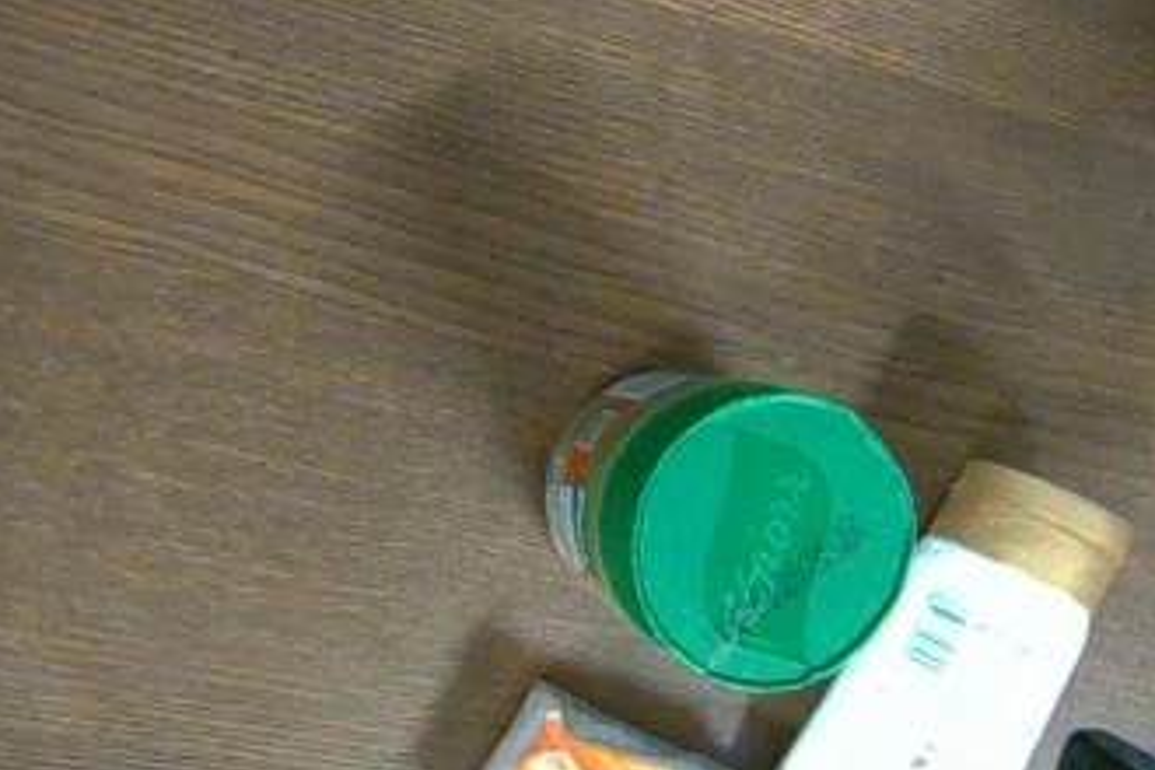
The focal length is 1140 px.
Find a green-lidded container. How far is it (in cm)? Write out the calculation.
Position in the image: (726, 488)
Endpoints: (635, 622), (835, 402)
Span in pixels = sqrt((835 - 635)**2 + (622 - 402)**2) = 297 px
Actual span ~ 6.4 cm
Depth = focal length * actual span / span in pixels = 1140 * 6.4 / 297 = 24.6 cm
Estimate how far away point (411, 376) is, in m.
0.312
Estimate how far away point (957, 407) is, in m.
0.342
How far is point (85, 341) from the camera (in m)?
0.296
